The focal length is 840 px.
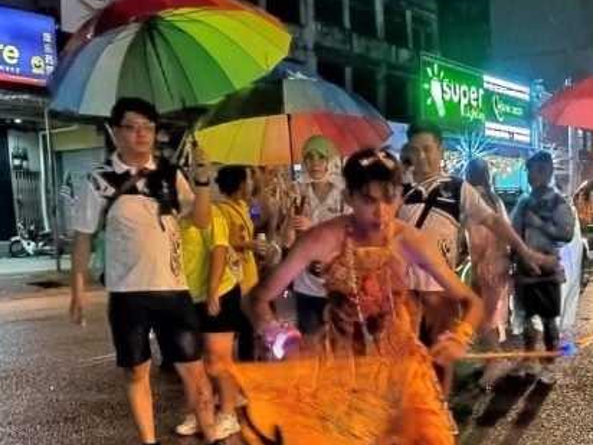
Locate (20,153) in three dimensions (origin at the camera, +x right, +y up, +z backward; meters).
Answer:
(-7.44, 1.82, -24.67)

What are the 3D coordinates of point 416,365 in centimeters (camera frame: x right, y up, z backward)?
(44, -52, -301)

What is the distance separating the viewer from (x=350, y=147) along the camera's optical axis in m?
7.06

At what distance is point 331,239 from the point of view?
10.8ft

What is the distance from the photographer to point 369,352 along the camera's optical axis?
318 cm

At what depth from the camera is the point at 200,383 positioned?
4.89 meters

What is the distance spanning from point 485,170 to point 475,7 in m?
46.2

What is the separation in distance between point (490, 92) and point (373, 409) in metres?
33.3

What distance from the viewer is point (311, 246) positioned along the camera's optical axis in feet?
10.9

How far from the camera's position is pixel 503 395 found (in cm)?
624

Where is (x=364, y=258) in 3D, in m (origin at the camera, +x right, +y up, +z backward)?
(0.27, -0.14, -3.26)

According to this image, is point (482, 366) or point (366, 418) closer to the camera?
point (366, 418)

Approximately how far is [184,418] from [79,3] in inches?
604

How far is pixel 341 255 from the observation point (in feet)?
10.8

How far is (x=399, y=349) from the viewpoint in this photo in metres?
3.11

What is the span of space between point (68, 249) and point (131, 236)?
19837 mm

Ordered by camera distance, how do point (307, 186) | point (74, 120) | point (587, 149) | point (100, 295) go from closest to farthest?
point (307, 186) → point (100, 295) → point (74, 120) → point (587, 149)

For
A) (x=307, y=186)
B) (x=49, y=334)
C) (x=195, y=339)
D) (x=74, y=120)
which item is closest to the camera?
(x=195, y=339)

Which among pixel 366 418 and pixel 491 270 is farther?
pixel 491 270

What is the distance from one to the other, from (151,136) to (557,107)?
468cm

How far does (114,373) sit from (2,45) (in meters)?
12.2

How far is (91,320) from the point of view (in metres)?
11.2
